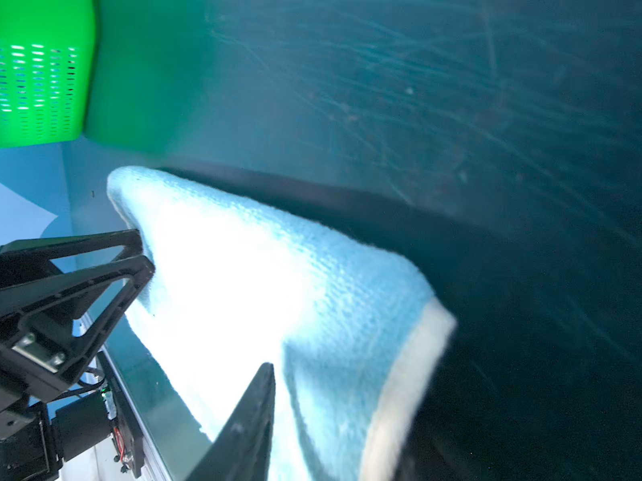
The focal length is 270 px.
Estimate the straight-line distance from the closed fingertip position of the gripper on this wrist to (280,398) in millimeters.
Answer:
13

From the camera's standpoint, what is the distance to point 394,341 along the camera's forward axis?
0.071m

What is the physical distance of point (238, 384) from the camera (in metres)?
0.128

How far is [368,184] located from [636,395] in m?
0.072

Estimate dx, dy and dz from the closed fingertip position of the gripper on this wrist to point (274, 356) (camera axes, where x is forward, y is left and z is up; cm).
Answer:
(0.3, 1.5, 0.6)

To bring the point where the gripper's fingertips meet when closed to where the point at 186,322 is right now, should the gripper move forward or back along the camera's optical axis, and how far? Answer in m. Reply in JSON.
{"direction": "forward", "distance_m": 0.063}

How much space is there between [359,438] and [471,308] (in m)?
0.043

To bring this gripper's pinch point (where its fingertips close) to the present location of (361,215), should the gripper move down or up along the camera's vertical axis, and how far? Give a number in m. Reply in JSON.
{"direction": "up", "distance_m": 0.053}

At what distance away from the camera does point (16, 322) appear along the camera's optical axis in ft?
0.454

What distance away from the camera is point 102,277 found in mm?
164

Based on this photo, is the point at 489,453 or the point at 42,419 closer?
the point at 489,453

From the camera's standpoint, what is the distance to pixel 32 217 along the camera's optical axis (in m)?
0.511

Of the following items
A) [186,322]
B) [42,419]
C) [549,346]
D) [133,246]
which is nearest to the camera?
[549,346]

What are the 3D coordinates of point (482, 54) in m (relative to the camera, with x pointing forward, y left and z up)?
(0.061, -0.038, 0.041)

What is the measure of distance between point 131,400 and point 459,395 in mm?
409

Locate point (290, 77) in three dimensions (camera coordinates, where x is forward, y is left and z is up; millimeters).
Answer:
(98, 11, 57)

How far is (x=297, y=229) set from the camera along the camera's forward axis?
0.314 ft

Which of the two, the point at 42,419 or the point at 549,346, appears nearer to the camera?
the point at 549,346

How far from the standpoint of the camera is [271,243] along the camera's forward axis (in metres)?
0.099

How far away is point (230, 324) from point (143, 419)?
29.0 centimetres

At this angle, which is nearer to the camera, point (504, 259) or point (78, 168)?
point (504, 259)

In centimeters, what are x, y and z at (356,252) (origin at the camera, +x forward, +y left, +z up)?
(8.3, -1.1, -0.3)

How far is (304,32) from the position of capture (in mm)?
91

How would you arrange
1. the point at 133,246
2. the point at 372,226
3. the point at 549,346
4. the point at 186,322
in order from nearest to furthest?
1. the point at 549,346
2. the point at 372,226
3. the point at 186,322
4. the point at 133,246

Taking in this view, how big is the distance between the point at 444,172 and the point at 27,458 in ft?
1.674

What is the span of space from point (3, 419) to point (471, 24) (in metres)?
0.274

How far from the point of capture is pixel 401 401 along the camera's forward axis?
70mm
